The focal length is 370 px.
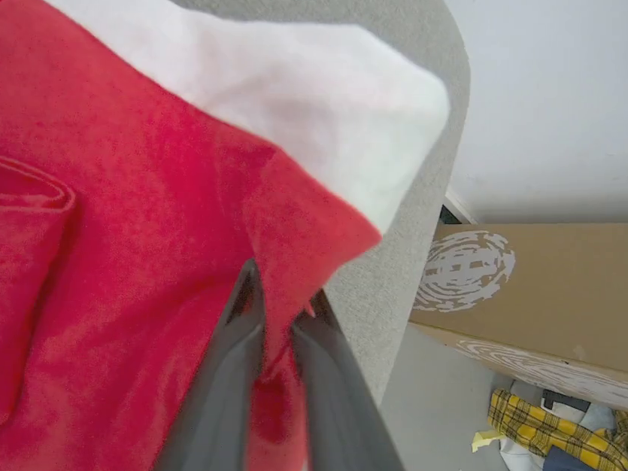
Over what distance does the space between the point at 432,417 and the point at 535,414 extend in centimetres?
29.7

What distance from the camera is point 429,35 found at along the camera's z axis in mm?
341

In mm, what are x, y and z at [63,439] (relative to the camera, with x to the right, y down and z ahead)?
(-95, 78, 134)

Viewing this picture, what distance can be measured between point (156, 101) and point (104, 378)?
117 millimetres

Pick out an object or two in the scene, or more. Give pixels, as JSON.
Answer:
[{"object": "red shorts", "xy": [62, 177]}, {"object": "white band", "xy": [281, 80]}]

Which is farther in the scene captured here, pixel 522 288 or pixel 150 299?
pixel 522 288

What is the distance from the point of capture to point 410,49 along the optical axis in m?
0.309

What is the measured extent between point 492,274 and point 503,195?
0.165 m

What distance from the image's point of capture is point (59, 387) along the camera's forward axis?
13.4 centimetres

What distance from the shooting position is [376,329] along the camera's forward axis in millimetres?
283

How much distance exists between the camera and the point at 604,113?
1.740ft

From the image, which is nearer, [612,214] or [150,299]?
[150,299]

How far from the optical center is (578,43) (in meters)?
0.453

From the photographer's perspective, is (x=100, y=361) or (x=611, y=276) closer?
(x=100, y=361)

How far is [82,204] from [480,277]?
0.753 metres

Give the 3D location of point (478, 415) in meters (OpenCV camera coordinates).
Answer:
(0.449, 0.495, 1.077)

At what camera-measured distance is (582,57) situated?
46.7 centimetres

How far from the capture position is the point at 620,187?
648 mm
